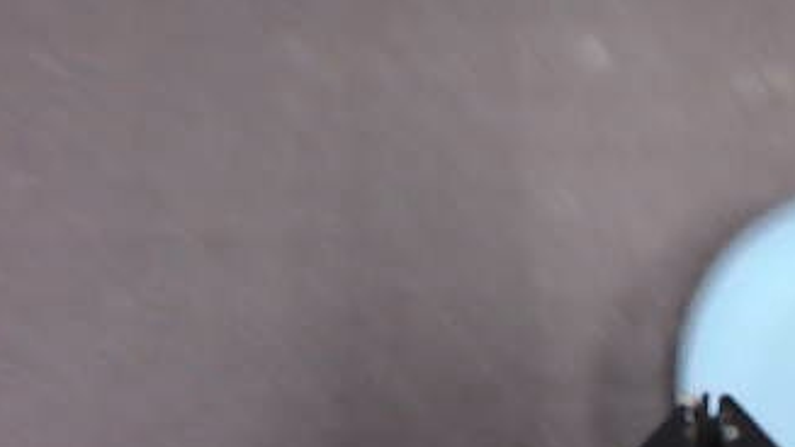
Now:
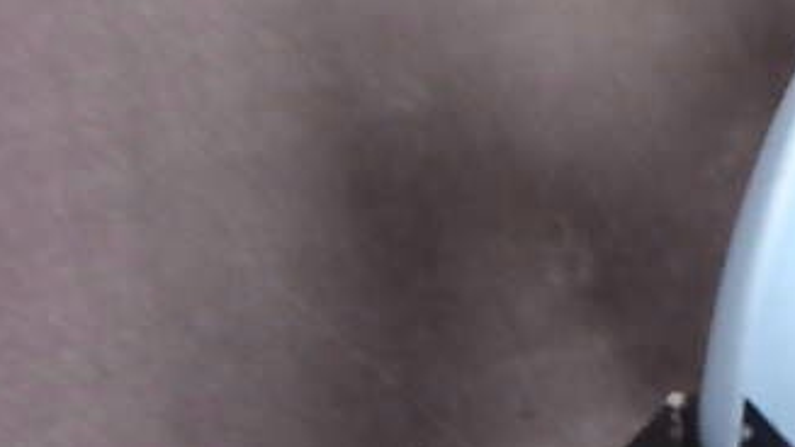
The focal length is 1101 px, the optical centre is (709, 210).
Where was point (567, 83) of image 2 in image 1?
[686, 216]
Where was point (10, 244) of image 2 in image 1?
[245, 253]
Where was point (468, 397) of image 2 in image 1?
[579, 426]
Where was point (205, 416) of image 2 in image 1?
[370, 402]
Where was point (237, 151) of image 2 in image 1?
[428, 220]
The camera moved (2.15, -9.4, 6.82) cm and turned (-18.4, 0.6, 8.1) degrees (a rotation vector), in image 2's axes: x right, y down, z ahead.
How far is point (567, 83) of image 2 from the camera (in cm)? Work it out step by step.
Match in image 1: (686, 216)
Lens distortion: small
Corrected for the turn = (686, 216) rotated by (18.4, -0.6, -8.1) degrees = (648, -144)
Disparity in y = -144 - 83 = -227 px
Pixels from centre = -144 - 210 = -354 px
Depth = (focal length * move down - pixels from centre * move ahead) / disparity = (1101 * (-9.4) - (-354) * 6.82) / (-227) = (-10349.4 - (-2414.28)) / (-227) = -7935.12 / (-227) = 35.0 cm
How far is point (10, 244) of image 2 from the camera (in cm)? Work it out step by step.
Match in image 1: (245, 253)
Lens distortion: small
Corrected for the turn = (245, 253) rotated by (18.4, -0.6, -8.1) degrees = (202, -38)
Disparity in y = -38 - 244 = -282 px
Pixels from centre = -38 - 210 = -248 px
Depth = (focal length * move down - pixels from centre * move ahead) / disparity = (1101 * (-9.4) - (-248) * 6.82) / (-282) = (-10349.4 - (-1691.36)) / (-282) = -8658.04 / (-282) = 30.7 cm
